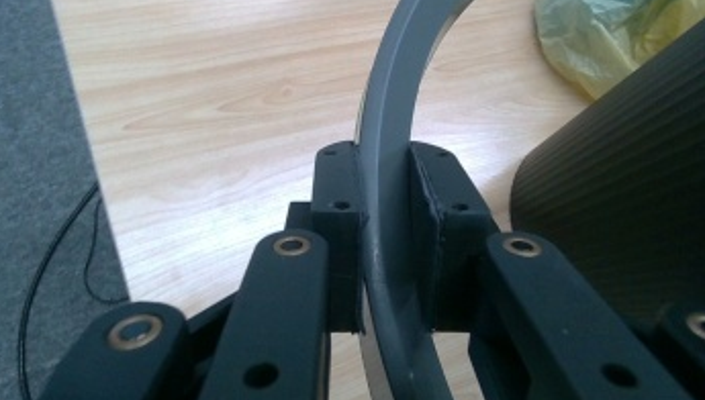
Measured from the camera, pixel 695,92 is 10 inches away.
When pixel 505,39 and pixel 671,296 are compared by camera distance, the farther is pixel 505,39.
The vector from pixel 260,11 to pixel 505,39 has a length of 11 inches.
